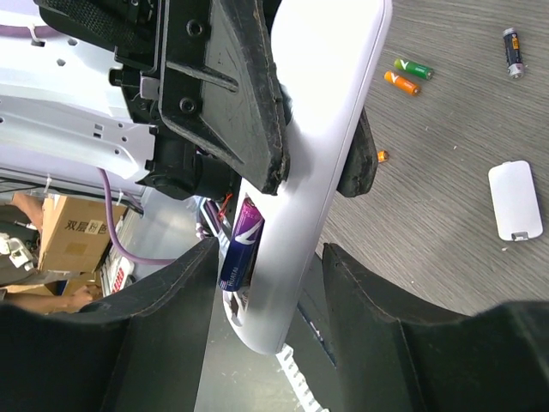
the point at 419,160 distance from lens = 31.5 cm
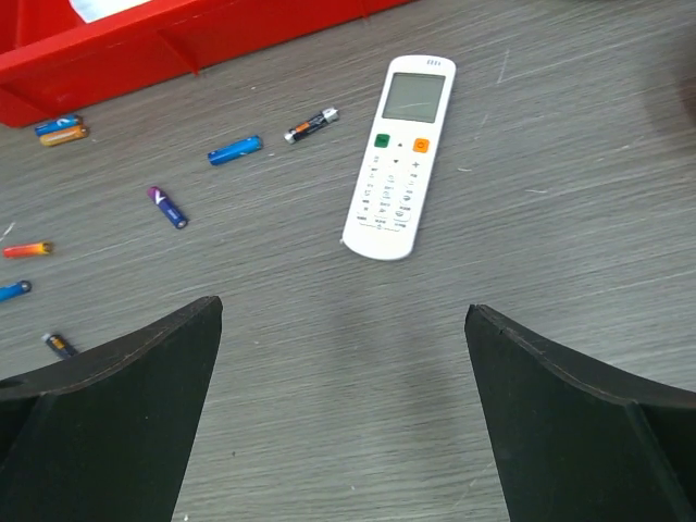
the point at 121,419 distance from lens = 8.6 cm
